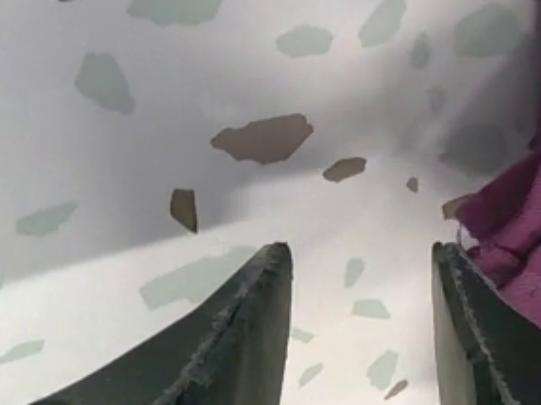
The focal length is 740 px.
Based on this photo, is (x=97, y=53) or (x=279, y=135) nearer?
(x=97, y=53)

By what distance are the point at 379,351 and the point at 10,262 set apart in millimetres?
105

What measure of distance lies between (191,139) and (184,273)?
3.5cm

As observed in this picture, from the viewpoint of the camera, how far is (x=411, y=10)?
5.72 inches

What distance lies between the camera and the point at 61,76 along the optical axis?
13.0cm

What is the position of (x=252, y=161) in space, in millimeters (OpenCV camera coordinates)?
(-3, -9, 156)

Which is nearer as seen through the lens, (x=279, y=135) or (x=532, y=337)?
(x=532, y=337)

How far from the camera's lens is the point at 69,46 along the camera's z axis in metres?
0.128

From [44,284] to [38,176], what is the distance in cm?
2.6

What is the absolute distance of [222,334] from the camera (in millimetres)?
100

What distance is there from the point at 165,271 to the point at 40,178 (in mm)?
36

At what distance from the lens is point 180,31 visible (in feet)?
0.434

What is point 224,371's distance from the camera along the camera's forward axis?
0.293 feet

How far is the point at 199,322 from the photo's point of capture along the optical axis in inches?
4.18

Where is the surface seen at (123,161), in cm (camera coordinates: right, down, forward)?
(-2.7, -0.8, 14.5)

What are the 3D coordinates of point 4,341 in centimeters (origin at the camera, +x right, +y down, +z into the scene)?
(-5.2, 2.7, 16.2)

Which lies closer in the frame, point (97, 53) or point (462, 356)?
point (462, 356)

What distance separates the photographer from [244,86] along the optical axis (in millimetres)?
143

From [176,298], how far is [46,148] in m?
0.049

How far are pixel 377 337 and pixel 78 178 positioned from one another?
0.332 ft

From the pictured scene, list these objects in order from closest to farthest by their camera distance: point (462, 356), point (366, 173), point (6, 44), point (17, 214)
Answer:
point (462, 356) → point (6, 44) → point (17, 214) → point (366, 173)

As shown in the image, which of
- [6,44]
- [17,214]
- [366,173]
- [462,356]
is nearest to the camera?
[462,356]

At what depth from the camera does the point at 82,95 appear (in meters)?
0.134
